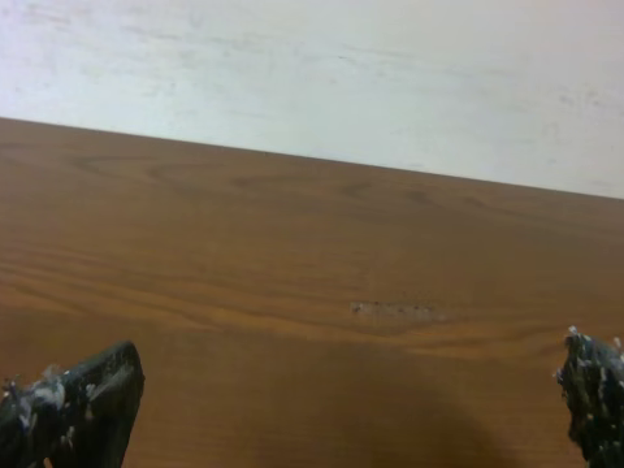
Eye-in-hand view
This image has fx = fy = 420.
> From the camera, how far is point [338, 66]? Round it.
52 centimetres
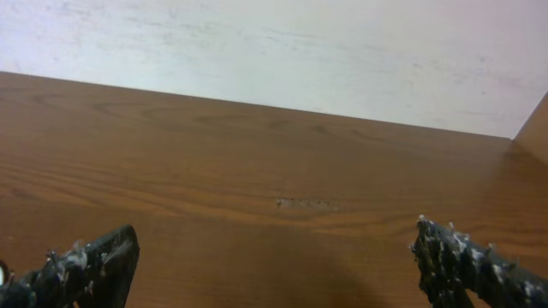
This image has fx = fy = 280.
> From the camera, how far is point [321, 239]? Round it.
31 centimetres
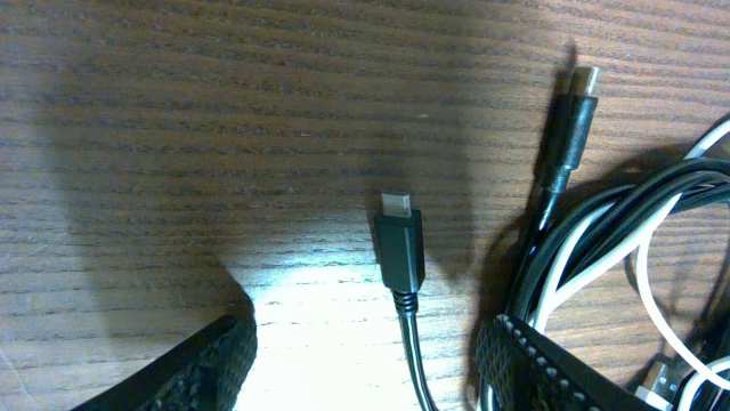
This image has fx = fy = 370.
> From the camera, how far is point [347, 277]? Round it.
10 centimetres
